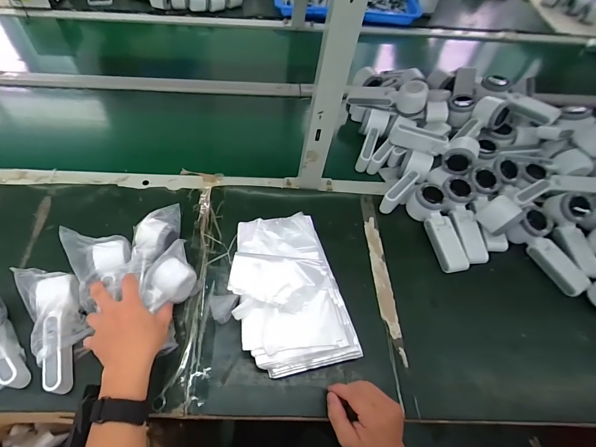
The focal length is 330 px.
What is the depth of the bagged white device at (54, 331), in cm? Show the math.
Endpoints: (33, 267), (65, 394)
Physical span ≈ 18.4 cm
Apparent span = √((65 - 33)² + (394 - 267)²) = 131 px
Depth = focal length × physical span / apparent span = 330 × 18.4 / 131 = 46.4 cm
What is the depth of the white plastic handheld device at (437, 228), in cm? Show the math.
Endpoints: (418, 185), (451, 273)
Physical span ≈ 17.0 cm
Apparent span = √((451 - 418)² + (273 - 185)²) = 94 px
Depth = focal length × physical span / apparent span = 330 × 17.0 / 94 = 59.7 cm
